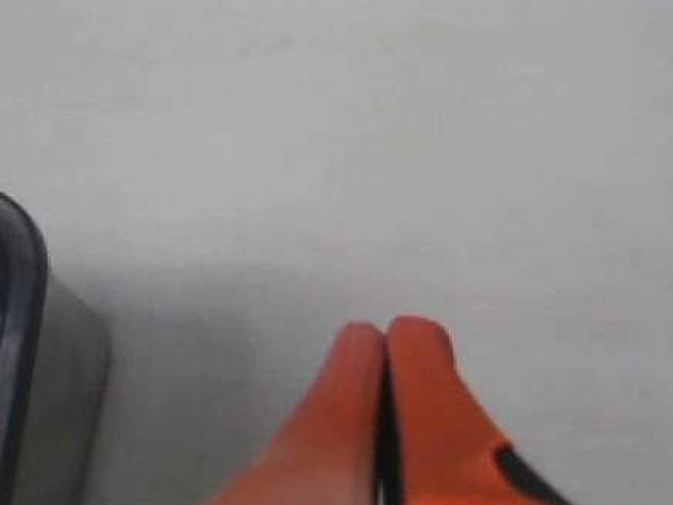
how far away is the box at x=48, y=377 from the camera in this shot
I need it in cm. Answer: 24.0 centimetres
how far away is pixel x=483, y=30 from the camera in this shot
I need it in cm. Answer: 31.1 centimetres
how far away is pixel x=2, y=17 from the camera in this shot
I need it in cm. Answer: 38.7 centimetres
how far away is pixel x=564, y=470 from the camera in this shot
I need it in cm. Answer: 23.6 centimetres
how far away is pixel x=91, y=199 from the camera in this shot
I need it in cm. Answer: 32.4 centimetres
how far away is pixel x=399, y=249 from the camera in this shot
I need it in cm. Answer: 28.0 centimetres
From where the camera sits, does pixel x=619, y=479 lie nearer than pixel x=511, y=189? Answer: yes
